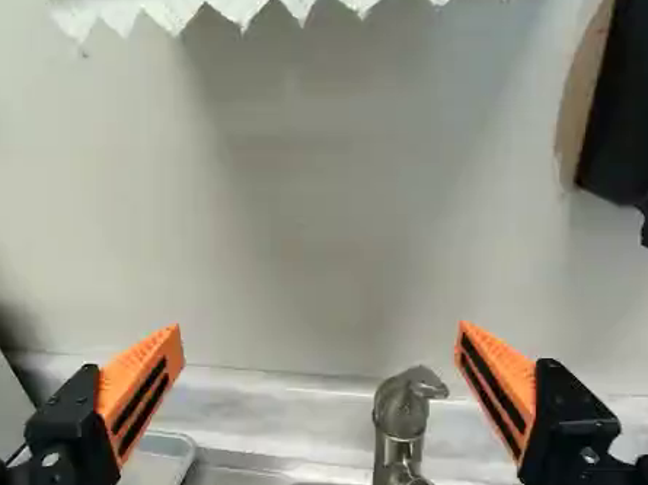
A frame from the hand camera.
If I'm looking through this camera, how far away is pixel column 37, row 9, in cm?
30.8 cm.
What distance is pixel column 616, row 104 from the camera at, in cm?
25.6 cm.
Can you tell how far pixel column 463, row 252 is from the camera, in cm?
34.7 cm.
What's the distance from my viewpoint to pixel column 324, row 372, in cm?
43.9 cm.
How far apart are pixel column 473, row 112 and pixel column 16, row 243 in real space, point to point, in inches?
21.2 in.
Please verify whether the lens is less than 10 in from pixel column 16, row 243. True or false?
False.
